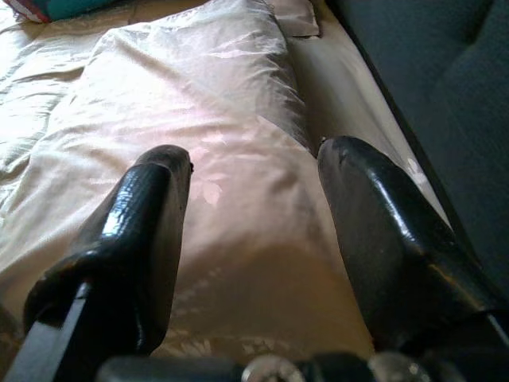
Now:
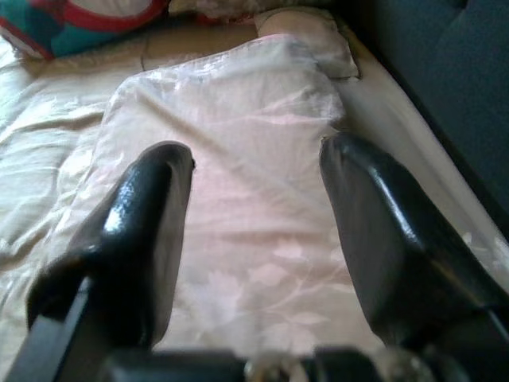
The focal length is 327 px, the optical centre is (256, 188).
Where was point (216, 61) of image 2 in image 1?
[186, 16]
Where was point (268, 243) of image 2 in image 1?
[199, 133]
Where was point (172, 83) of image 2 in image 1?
[147, 33]
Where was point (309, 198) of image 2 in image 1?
[236, 103]
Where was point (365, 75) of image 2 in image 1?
[325, 34]
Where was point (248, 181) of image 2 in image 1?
[193, 96]
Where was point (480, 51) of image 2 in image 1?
out of view
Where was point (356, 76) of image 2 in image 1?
[317, 34]
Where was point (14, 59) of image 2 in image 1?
[15, 23]
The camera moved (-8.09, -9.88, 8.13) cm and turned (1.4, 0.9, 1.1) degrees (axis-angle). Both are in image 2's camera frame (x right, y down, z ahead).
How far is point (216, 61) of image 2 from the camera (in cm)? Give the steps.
Match in image 1: (186, 16)
Lens distortion: small
Corrected for the turn = (186, 16) rotated by (-1.4, -0.9, -1.1) degrees = (178, 27)
Parallax in x = 178 - 216 = -38 px
Pixels from centre = 178 - 256 = -78 px
Depth = (focal length * move right - pixels from centre * move ahead) / parallax = (327 * (-8.09) - (-78) * 8.13) / (-38) = (-2645.43 - (-634.14)) / (-38) = -2011.29 / (-38) = 52.9 cm
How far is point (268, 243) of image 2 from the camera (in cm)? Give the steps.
Match in image 1: (199, 133)
Lens distortion: small
Corrected for the turn = (199, 133) rotated by (-1.4, -0.9, -1.1) degrees = (193, 142)
Parallax in y = 142 - 243 = -101 px
Pixels from centre = 142 - 188 = -46 px
Depth = (focal length * move down - pixels from centre * move ahead) / parallax = (327 * (-9.88) - (-46) * 8.13) / (-101) = (-3230.76 - (-373.98)) / (-101) = -2856.78 / (-101) = 28.3 cm
